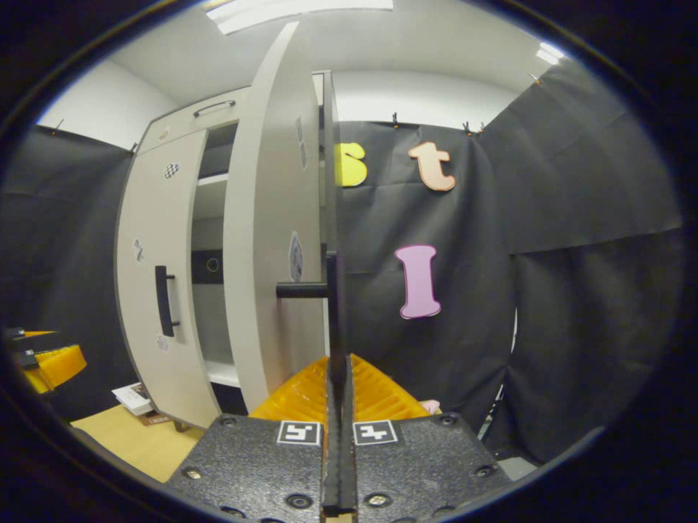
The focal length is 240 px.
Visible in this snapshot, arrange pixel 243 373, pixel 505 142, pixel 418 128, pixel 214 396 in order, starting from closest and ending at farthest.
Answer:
pixel 243 373 → pixel 214 396 → pixel 505 142 → pixel 418 128

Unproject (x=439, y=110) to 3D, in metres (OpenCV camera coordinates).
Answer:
(0.492, -0.905, 0.918)

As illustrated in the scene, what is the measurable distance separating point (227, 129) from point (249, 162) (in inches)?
18.27

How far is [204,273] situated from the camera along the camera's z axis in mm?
657

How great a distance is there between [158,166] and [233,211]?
51.0cm

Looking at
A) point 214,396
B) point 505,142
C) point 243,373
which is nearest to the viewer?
point 243,373

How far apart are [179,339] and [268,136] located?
0.446 m

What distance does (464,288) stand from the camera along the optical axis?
0.858 m

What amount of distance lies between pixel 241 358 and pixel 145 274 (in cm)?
44.4

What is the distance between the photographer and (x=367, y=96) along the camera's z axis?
95.7 cm

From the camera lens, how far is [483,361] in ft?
2.743

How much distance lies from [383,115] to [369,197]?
0.537m

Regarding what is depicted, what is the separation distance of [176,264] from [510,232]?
3.662ft

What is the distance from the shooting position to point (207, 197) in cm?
44.1

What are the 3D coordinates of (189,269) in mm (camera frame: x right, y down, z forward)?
(-288, 15, 350)

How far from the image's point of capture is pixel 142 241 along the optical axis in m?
0.342

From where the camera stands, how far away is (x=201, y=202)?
1.523ft

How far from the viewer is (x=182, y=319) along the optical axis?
1.117 ft

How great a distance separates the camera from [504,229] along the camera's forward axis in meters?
0.845

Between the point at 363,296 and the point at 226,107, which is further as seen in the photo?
the point at 363,296

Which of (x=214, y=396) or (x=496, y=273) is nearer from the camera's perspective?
(x=214, y=396)

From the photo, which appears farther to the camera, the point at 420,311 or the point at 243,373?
the point at 420,311

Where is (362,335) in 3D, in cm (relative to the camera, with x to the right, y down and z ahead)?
(5.5, 33.0, 86.8)
